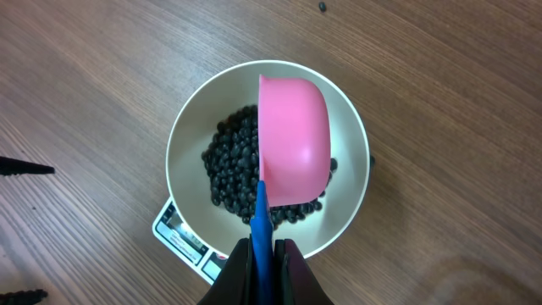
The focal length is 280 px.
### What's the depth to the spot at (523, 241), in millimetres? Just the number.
276

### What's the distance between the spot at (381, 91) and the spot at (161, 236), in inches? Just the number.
12

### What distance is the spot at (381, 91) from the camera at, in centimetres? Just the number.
31

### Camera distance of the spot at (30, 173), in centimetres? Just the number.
21

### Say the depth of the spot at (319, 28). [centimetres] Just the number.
33

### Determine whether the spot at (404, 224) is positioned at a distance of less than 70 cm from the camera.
Yes

